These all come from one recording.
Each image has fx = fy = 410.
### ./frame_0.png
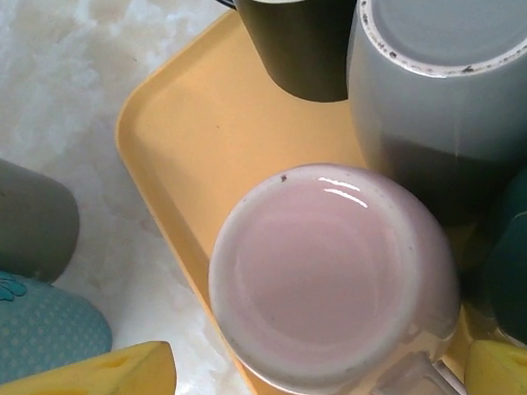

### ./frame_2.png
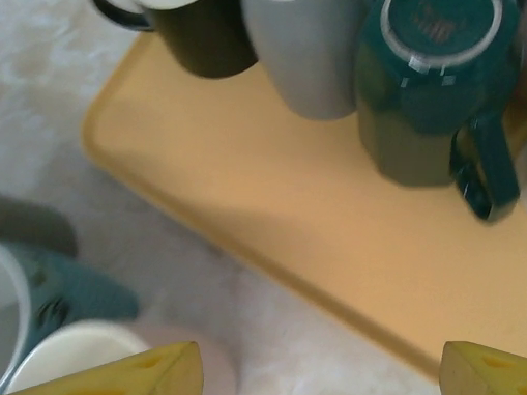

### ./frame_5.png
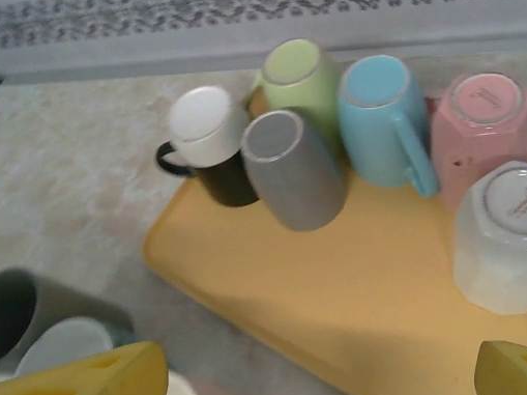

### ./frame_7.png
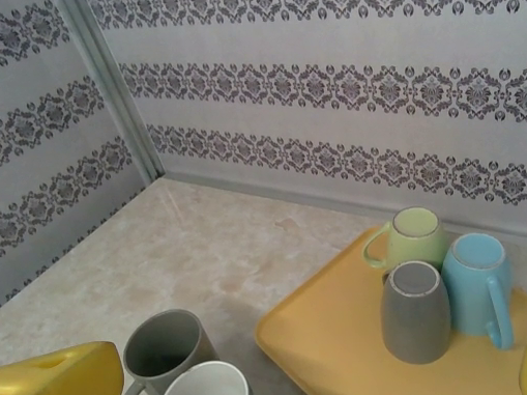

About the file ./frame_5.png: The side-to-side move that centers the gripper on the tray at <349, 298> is 0.027 m right.
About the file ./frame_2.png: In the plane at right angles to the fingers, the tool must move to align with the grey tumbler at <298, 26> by 0.010 m left and 0.066 m up.
